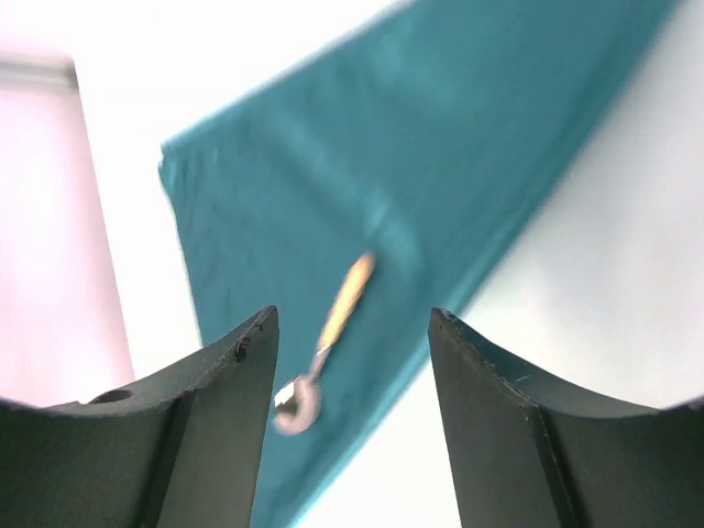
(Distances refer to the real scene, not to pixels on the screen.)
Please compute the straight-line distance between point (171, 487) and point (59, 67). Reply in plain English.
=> Going straight from point (171, 487) to point (59, 67) covers 27.3 in.
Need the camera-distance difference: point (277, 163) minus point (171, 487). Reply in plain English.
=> Point (277, 163) is more remote from the camera than point (171, 487) by 9.5 in.
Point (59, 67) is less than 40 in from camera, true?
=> Yep
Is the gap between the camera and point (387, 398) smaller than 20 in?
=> Yep
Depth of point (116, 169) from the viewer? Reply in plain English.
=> The image puts point (116, 169) at a depth of 21.0 in.
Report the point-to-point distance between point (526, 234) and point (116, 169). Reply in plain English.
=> In the real scene, point (526, 234) and point (116, 169) are separated by 20.5 in, point to point.
